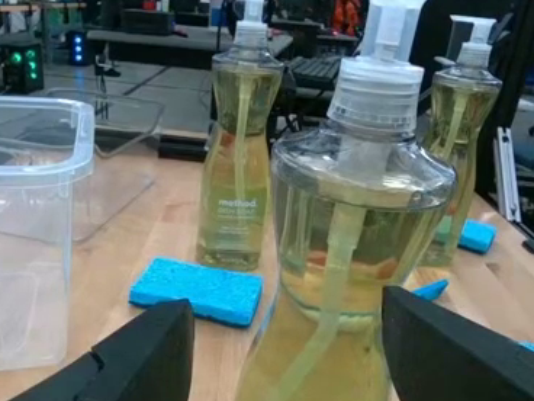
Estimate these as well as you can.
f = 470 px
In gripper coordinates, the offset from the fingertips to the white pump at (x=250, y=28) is 0.1 inches left, 2.9 inches up and 11.5 inches forward.
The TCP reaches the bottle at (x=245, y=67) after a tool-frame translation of 0.2 inches left, 1.7 inches up and 11.2 inches forward.
